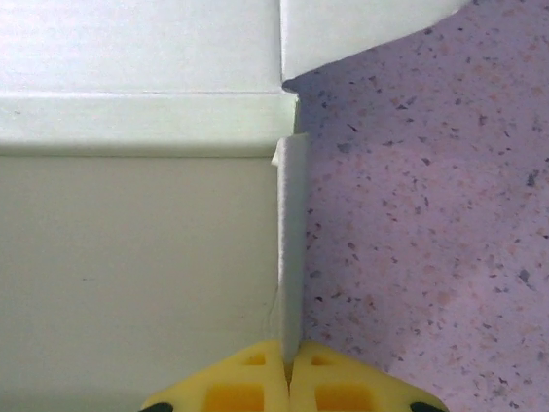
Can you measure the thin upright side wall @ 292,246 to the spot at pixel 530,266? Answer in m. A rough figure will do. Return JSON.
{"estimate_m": 0.09}
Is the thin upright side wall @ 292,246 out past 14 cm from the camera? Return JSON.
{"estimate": false}
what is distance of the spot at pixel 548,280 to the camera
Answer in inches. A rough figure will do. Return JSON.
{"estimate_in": 5}
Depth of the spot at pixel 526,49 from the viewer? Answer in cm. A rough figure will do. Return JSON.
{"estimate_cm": 13}
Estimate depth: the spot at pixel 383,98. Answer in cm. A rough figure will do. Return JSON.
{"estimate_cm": 13}
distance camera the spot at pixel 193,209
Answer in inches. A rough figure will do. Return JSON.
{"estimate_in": 5}
